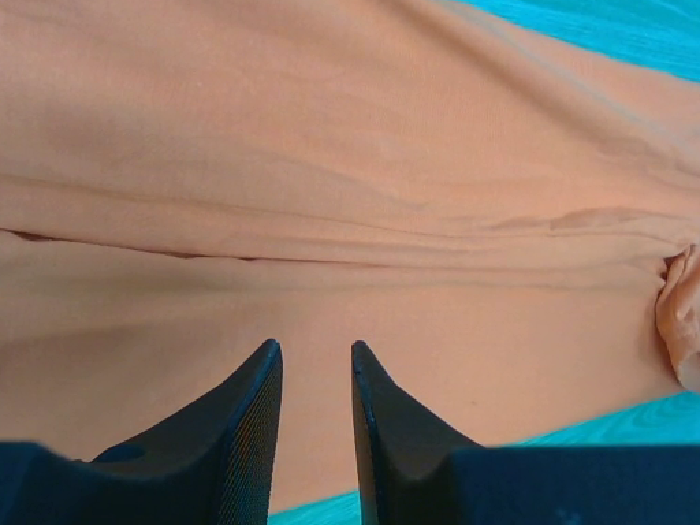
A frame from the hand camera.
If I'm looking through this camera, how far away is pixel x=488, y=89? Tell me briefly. The camera's distance to pixel x=488, y=89 comes out to 24.6 cm.
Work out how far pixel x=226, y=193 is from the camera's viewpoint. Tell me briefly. The range from the camera to pixel x=226, y=193 is 18.5 cm.
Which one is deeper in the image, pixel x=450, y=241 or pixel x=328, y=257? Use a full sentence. In this photo, of pixel x=328, y=257 and pixel x=450, y=241, the more distant one is pixel x=450, y=241.
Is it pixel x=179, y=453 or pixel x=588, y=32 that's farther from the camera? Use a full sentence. Out of pixel x=179, y=453 and pixel x=588, y=32, the one further from the camera is pixel x=588, y=32.
